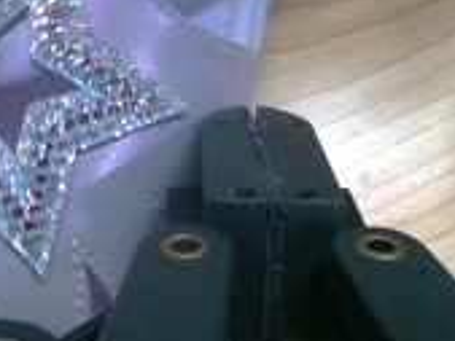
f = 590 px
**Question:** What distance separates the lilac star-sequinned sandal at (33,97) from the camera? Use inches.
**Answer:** About 3.7 inches

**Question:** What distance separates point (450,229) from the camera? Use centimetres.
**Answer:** About 14.5 centimetres

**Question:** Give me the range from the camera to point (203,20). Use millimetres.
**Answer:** About 108 millimetres

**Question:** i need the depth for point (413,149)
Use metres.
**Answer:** About 0.151 metres

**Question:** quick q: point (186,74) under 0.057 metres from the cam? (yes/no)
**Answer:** No

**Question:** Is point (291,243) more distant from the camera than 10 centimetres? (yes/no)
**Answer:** No

